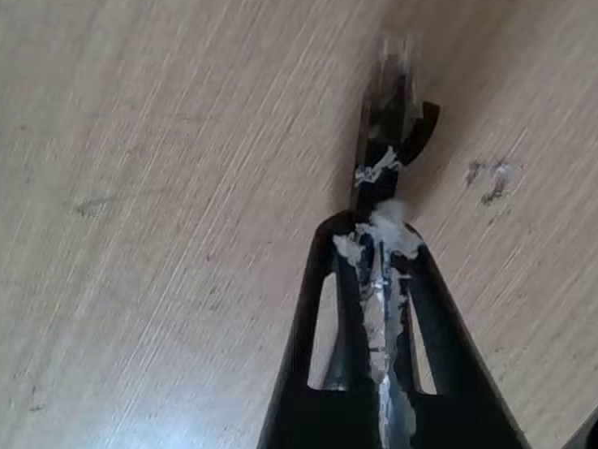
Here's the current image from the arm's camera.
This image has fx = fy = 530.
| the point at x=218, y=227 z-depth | 12.4 cm |
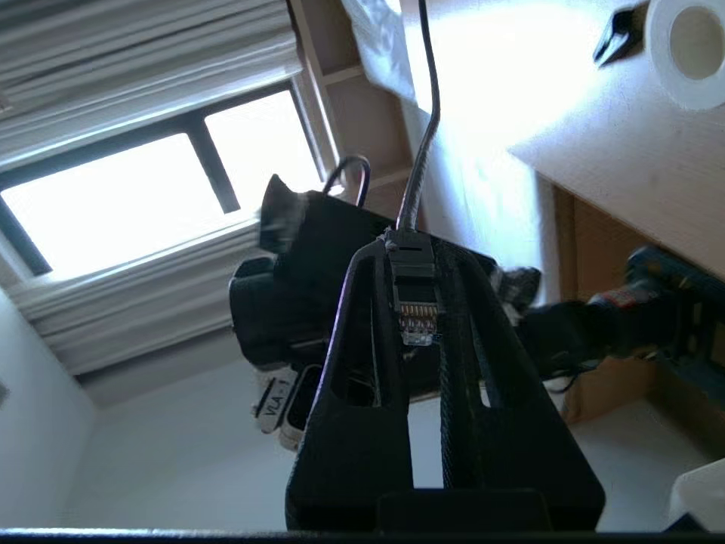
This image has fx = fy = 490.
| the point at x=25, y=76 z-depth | 224.4 cm |
